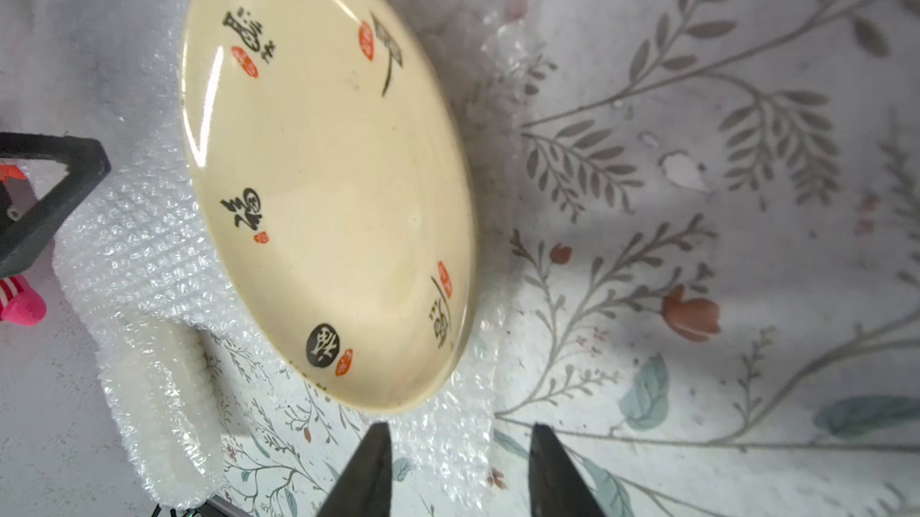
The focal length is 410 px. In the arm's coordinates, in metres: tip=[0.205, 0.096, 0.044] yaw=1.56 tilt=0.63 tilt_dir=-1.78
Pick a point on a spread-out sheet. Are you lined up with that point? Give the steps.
Spread-out sheet: at (136, 251)
Spot straight below the gripper: (537, 357)
Gap right in the picture ~ -0.266 m
Gap up in the picture ~ -0.029 m (measured in the arm's xy plane; from this camera angle, the point appears above the landing spot)
Picture right, in the arm's axes = (cos(yaw), sin(yaw)) = (cos(1.56), sin(1.56)) = (0.011, 1.000)
Picture up, in the arm's axes = (-sin(yaw), cos(yaw)) = (-1.000, 0.011)
Move = gap right * picture right + gap up * picture up = -0.266 * (0.011, 1.000) + (-0.029) * (-1.000, 0.011) = (0.026, -0.266) m
New position = tip + move = (0.205, 0.096) + (0.026, -0.266) = (0.231, -0.170) m
Length of the move = sqrt(0.026**2 + (-0.266)**2) = 0.267 m
Lined up (within 0.02 m)? 0.267 >= 0.02, so no
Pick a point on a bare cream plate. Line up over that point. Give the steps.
Bare cream plate: at (323, 164)
Spot straight below the gripper: (537, 357)
Gap right in the picture ~ -0.079 m
Gap up in the picture ~ 0.048 m
Picture right, in the arm's axes = (cos(yaw), sin(yaw)) = (cos(1.56), sin(1.56)) = (0.011, 1.000)
Picture up, in the arm's axes = (-sin(yaw), cos(yaw)) = (-1.000, 0.011)
Move = gap right * picture right + gap up * picture up = -0.079 * (0.011, 1.000) + 0.048 * (-1.000, 0.011) = (-0.049, -0.078) m
New position = tip + move = (0.205, 0.096) + (-0.049, -0.078) = (0.156, 0.018) m
Length of the move = sqrt((-0.049)**2 + (-0.078)**2) = 0.092 m
Lined up before the move (within 0.02 m)? 0.092 >= 0.02, so no
